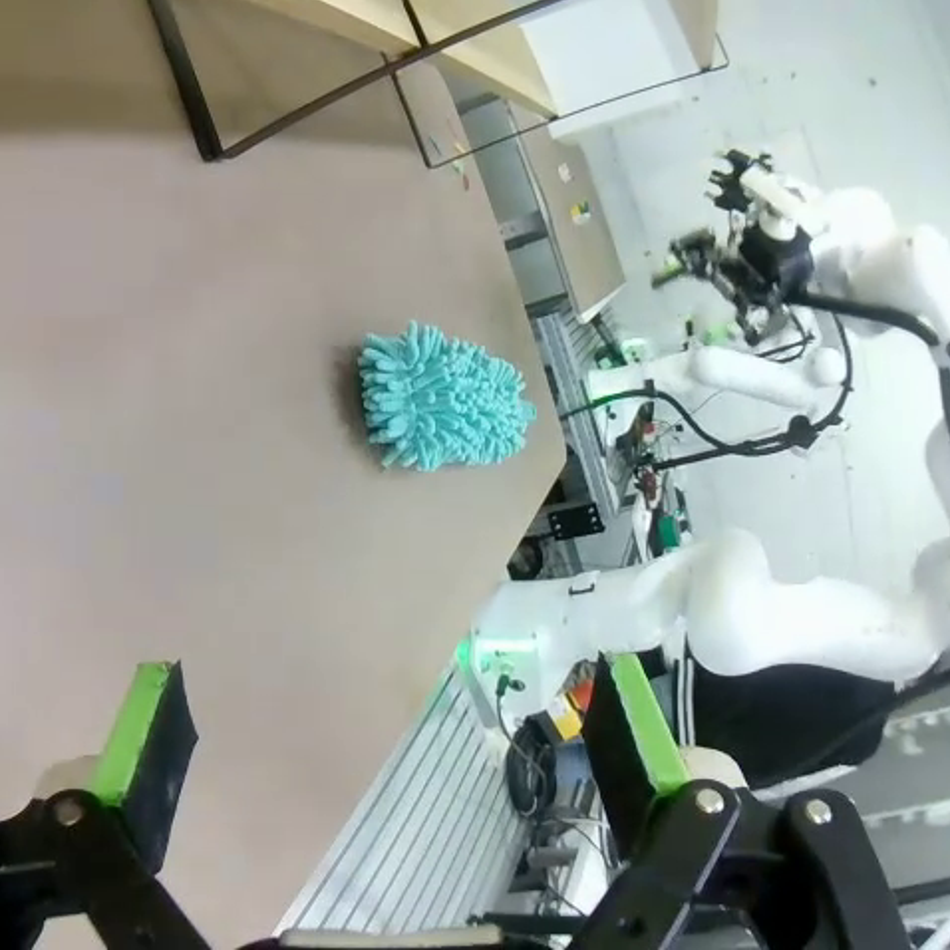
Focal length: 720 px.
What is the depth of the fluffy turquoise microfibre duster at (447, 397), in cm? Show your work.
Physical size ≈ 11.4 cm
Edges: (439, 330), (455, 462)
Apparent size = √((455 - 439)² + (462 - 330)²) = 133 px
Distance from the camera = focal length · physical size / apparent size = 720 · 11.4 / 133 = 61.7 cm
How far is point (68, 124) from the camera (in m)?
0.331
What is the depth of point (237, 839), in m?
0.339
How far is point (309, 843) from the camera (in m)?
0.384
